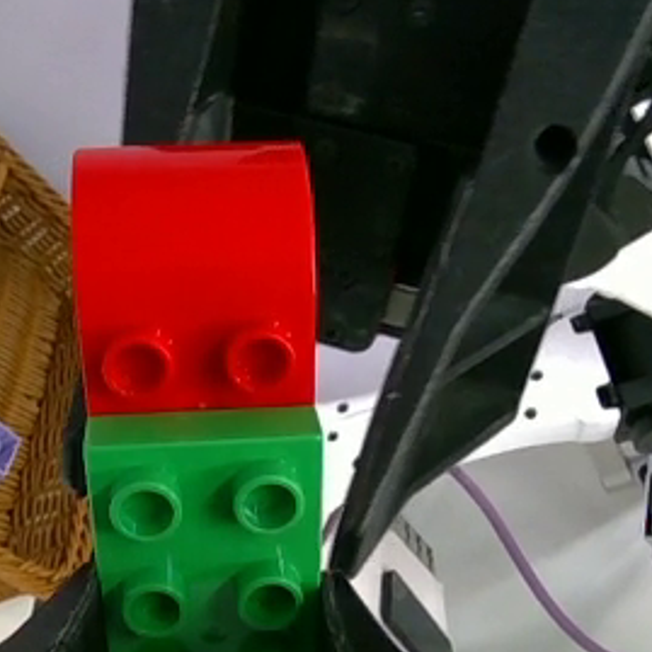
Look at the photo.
In pixel coordinates where y counts downward from the top row, which of the green lego near [204, 500] or the red lego near [195, 236] has the larger y value? the green lego
Trimming the image from the top edge downward, which of the green lego near [204, 500] or the red lego near [195, 236] stays visible longer? the green lego
With columns numbered from the left edge, is the column shift that would bring the green lego near [204, 500] to the centre positive or negative? positive
To approach the red lego near [195, 236], should a gripper at the image's centre head left or right in the picture? left
